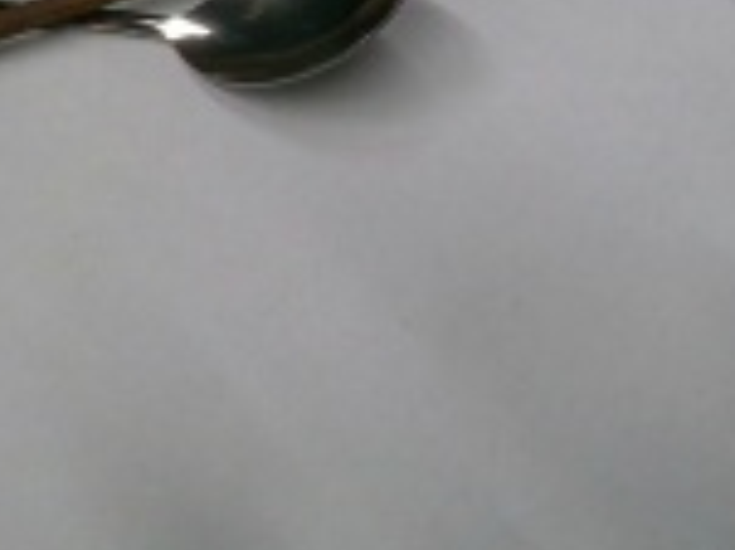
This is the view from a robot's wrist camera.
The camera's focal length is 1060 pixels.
The spot at pixel (669,474) closer than 110 mm to the lens? Format: JSON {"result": false}
The spot at pixel (698,323) closer than 300 mm to the lens? Format: JSON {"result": true}
The spot at pixel (615,479) closer than 310 mm to the lens? Format: JSON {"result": true}
The spot at pixel (352,542) closer than 290 mm to the lens? Format: JSON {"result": true}
The spot at pixel (294,450) closer than 200 mm to the lens? Format: JSON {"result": true}
The spot at pixel (479,313) closer than 120 mm to the lens? Format: JSON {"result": false}
For this image, determine the depth of the spot at pixel (474,352). In mm, please. A rough figure will do. Format: JSON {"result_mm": 164}
